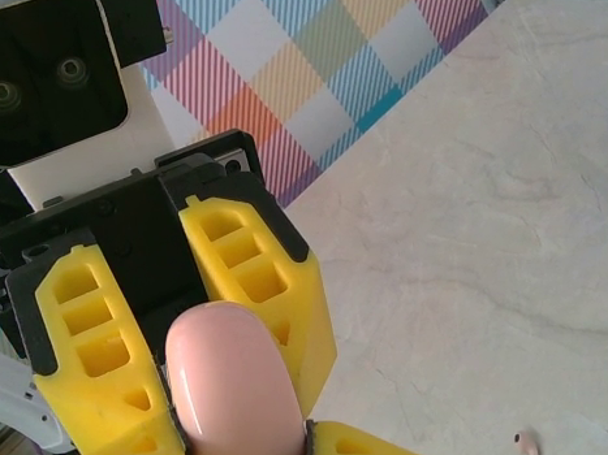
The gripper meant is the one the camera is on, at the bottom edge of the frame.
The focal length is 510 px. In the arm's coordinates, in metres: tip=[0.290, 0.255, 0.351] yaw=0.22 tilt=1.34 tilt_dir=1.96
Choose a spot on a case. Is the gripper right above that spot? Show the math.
Case: at (231, 425)
Spot straight below the gripper: (252, 450)
Error right in the image ≈ 0.007 m, after correcting for the viewing angle (in raw pixels, the point is left of the landing spot)
Error up in the image ≈ -0.005 m, after correcting for the viewing angle (in raw pixels, the point is above the landing spot)
Image right, in the arm's axes = (cos(yaw), sin(yaw)) = (cos(0.22), sin(0.22)) = (0.976, 0.218)
Image up, in the arm's axes = (-sin(yaw), cos(yaw)) = (-0.218, 0.976)
Move = error right · image right + error up · image up = 0.007 · (0.976, 0.218) + (-0.005) · (-0.218, 0.976) = (0.008, -0.003) m
New position = tip + move = (0.290, 0.255) + (0.008, -0.003) = (0.298, 0.252) m
Distance to move = √(0.008² + (-0.003)²) = 0.009 m
Lined up (within 0.02 m)? 0.009 < 0.02, so yes
